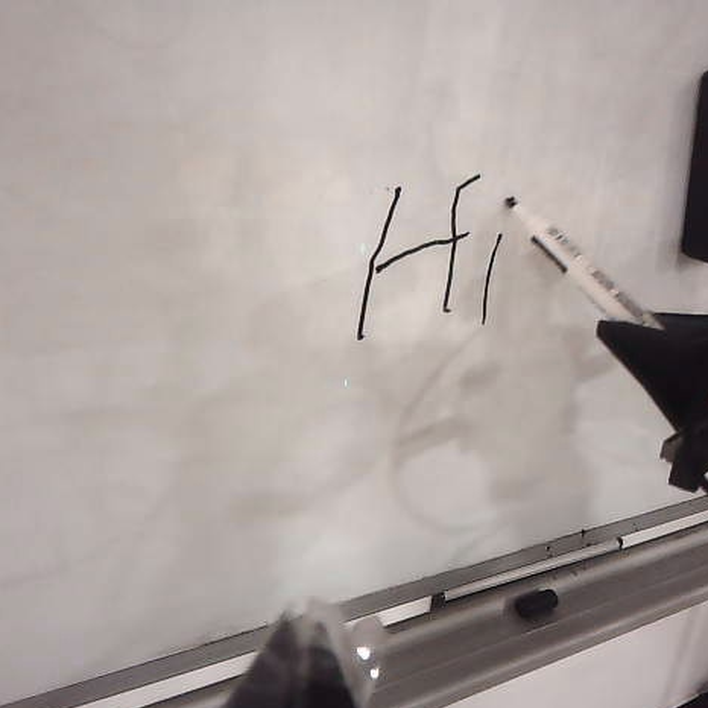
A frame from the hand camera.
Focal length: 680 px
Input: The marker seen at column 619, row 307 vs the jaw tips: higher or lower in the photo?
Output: higher
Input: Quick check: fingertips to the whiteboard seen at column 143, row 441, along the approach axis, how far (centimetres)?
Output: 14.5 cm
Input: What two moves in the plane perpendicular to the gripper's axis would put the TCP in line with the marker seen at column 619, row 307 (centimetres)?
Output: 14.6 cm right / 3.9 cm up
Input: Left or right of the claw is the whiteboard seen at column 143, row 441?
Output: left
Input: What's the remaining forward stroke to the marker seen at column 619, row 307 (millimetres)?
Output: 187 mm
